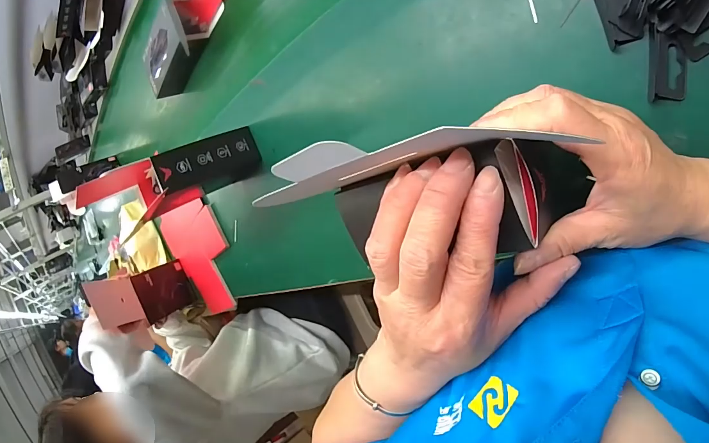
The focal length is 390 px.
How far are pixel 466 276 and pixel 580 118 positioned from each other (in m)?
0.082

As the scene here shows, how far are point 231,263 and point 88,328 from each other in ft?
0.993

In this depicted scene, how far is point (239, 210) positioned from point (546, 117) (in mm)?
562

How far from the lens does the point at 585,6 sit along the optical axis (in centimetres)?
22.2

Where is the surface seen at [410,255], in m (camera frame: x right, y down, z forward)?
(0.022, 0.014, 0.155)

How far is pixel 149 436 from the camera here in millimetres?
471

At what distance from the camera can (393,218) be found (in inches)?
6.42

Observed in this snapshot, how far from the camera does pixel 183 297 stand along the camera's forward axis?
0.841 m

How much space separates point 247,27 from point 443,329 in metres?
0.494

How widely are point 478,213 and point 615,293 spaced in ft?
0.341

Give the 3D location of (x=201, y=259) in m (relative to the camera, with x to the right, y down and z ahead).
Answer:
(-0.322, 0.074, 0.778)

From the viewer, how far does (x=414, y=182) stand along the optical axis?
162mm

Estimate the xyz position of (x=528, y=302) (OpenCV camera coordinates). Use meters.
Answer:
(0.086, 0.040, 0.178)

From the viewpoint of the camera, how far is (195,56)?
1.966 feet

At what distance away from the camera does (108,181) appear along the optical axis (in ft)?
1.349

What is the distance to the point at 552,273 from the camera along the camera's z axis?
17.1 centimetres

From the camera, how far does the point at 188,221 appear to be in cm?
75.6
